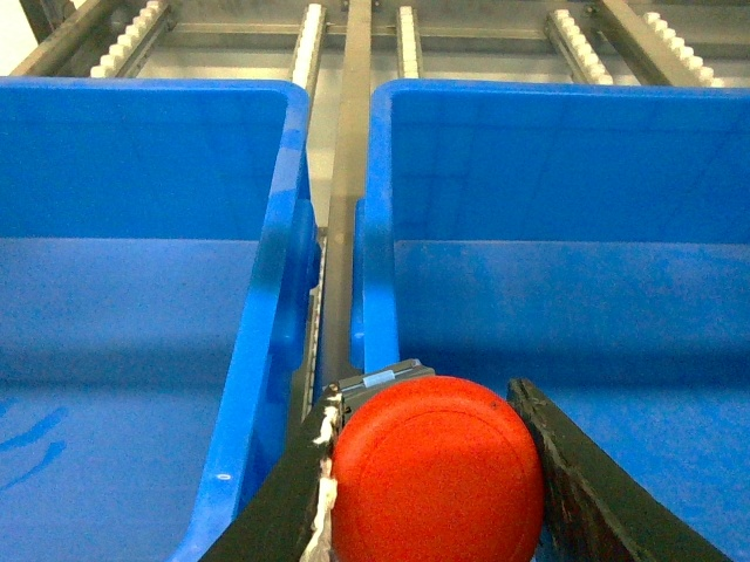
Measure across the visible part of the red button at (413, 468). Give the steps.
Actual size ≈ 3.6 cm
Edges: (332, 468), (540, 468)
Apparent size = 540 − 332 = 208 px
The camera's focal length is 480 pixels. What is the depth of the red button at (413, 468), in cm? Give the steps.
Depth = focal length × actual size ÷ apparent size = 480 × 3.6 ÷ 208 = 8.3 cm
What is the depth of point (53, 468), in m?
0.329
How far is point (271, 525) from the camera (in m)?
0.063
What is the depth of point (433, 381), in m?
0.082
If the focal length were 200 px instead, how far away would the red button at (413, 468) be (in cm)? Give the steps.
Depth = focal length × actual size ÷ apparent size = 200 × 3.6 ÷ 208 = 3.5 cm
